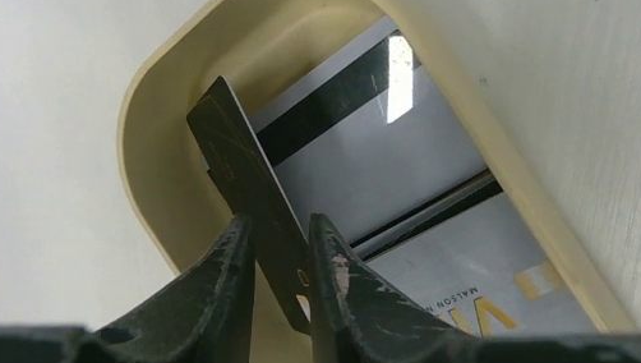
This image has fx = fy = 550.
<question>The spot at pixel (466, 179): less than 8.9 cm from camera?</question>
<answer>no</answer>
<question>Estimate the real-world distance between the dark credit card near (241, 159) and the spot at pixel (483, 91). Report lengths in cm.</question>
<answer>7.7 cm</answer>
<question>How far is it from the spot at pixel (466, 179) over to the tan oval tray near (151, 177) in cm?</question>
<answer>10.1 cm</answer>
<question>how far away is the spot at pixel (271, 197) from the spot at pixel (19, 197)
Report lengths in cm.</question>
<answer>14.5 cm</answer>
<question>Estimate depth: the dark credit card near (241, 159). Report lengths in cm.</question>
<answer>17.7 cm</answer>
